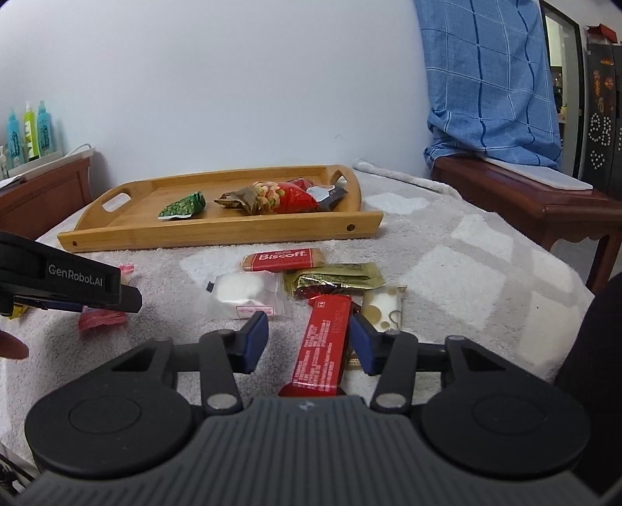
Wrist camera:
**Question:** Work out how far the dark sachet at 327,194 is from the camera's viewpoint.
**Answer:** approximately 32.6 cm

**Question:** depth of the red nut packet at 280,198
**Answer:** approximately 29.3 cm

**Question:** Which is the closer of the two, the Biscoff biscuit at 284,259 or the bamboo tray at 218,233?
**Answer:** the Biscoff biscuit

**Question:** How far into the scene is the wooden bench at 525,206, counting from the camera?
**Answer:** approximately 36.4 cm

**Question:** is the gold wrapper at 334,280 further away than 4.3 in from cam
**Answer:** yes

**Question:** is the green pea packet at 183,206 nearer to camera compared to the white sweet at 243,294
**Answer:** no

